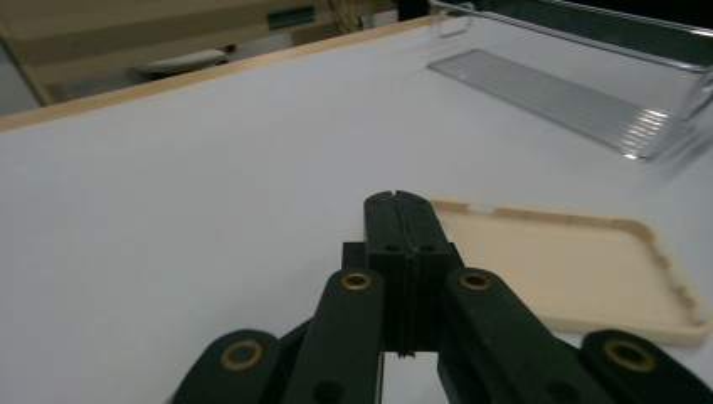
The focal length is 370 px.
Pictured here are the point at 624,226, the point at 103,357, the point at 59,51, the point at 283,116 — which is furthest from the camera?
the point at 59,51

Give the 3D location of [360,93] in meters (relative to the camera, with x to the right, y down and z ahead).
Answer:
(0.005, -0.113, 0.381)

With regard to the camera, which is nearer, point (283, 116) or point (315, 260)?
point (315, 260)

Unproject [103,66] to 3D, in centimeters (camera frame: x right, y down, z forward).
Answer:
(-85.3, -45.5, 121.9)

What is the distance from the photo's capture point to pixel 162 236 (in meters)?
0.229

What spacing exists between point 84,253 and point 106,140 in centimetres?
14.3

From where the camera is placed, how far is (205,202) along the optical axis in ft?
0.828

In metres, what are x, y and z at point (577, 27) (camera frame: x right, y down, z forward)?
(0.219, -0.171, 0.357)

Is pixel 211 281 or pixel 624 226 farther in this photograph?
pixel 624 226

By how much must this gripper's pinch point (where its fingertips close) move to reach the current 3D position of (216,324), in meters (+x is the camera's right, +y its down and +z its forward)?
(-0.081, 0.055, 0.069)

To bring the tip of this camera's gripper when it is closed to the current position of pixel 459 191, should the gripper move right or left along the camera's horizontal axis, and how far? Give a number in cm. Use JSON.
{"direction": "right", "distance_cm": 6.3}

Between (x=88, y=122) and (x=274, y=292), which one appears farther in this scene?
(x=88, y=122)

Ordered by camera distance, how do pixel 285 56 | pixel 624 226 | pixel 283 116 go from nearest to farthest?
1. pixel 624 226
2. pixel 283 116
3. pixel 285 56

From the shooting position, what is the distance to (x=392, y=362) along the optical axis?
16.5 centimetres

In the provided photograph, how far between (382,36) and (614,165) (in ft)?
1.232

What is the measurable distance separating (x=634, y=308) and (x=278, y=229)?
0.200m

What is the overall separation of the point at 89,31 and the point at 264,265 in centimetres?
135.3

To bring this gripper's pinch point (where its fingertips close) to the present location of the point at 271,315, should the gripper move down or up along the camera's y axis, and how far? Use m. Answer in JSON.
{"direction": "down", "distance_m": 0.051}

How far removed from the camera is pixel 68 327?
181 mm

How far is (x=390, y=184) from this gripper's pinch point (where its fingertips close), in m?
0.155

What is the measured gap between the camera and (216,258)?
8.43 inches

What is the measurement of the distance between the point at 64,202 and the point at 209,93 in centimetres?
18.5

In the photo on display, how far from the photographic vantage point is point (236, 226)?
23.4cm

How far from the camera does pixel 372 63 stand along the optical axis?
44.8 cm

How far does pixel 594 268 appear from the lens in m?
0.203

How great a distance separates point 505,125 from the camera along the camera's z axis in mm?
327

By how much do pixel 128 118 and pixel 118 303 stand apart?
8.96 inches
